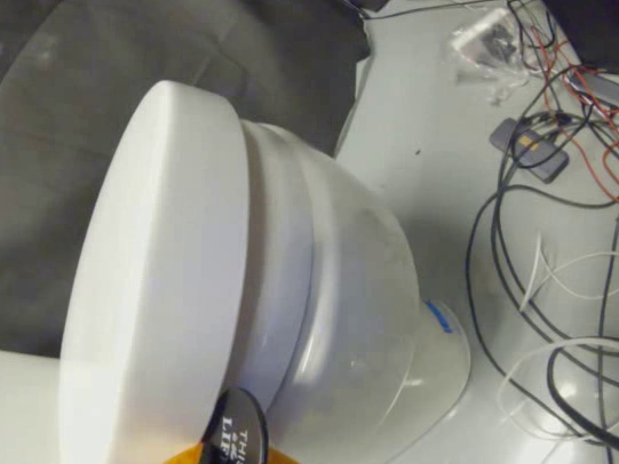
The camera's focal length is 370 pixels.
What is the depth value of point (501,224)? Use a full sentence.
Point (501,224) sits 475 millimetres from the camera.
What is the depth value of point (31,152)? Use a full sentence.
Point (31,152) sits 510 millimetres from the camera.
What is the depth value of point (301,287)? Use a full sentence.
Point (301,287) sits 160 millimetres from the camera.
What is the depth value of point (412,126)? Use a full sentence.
Point (412,126) sits 662 millimetres from the camera.
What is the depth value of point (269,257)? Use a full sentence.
Point (269,257) sits 154 millimetres from the camera.
